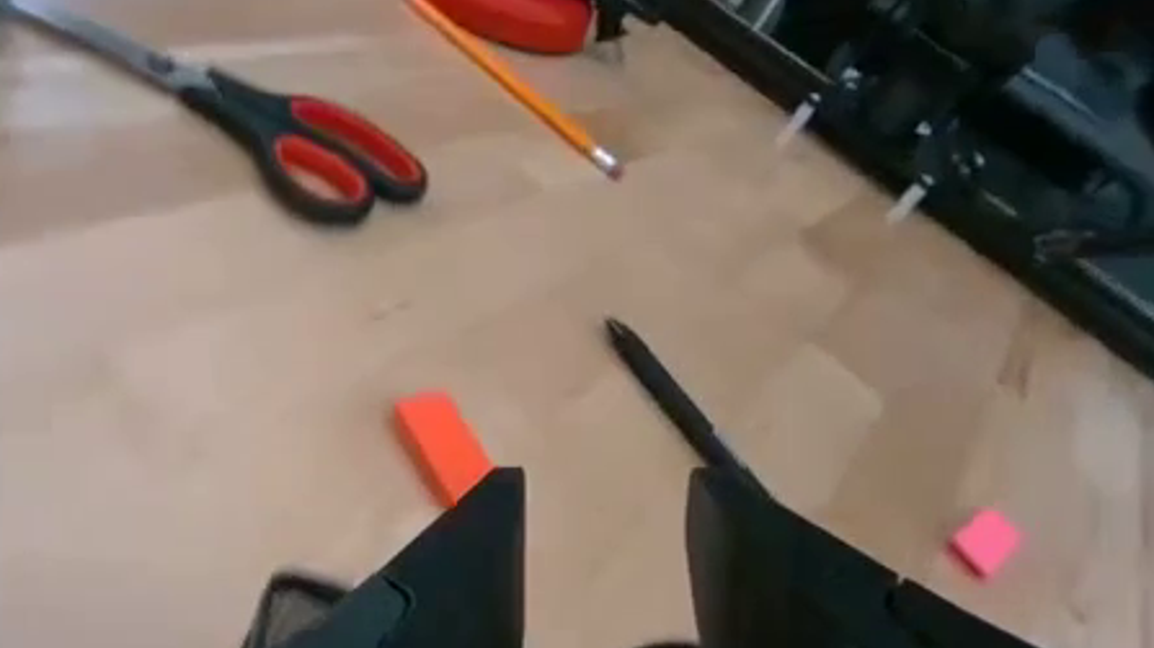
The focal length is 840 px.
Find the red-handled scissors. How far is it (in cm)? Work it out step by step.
Pixel: (311, 143)
Opposite edges: (10, 6), (405, 203)
Apparent size = √((405 − 10)² + (203 − 6)²) = 441 px
Actual size ≈ 17.3 cm
Distance = focal length × actual size ÷ apparent size = 840 × 17.3 ÷ 441 = 33.0 cm
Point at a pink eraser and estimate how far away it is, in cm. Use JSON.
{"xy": [990, 540], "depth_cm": 35.3}
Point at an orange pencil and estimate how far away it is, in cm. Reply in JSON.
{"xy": [465, 42], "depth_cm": 49.5}
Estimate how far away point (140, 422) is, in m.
0.226
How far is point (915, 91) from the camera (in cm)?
63.9
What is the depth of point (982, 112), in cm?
88.5
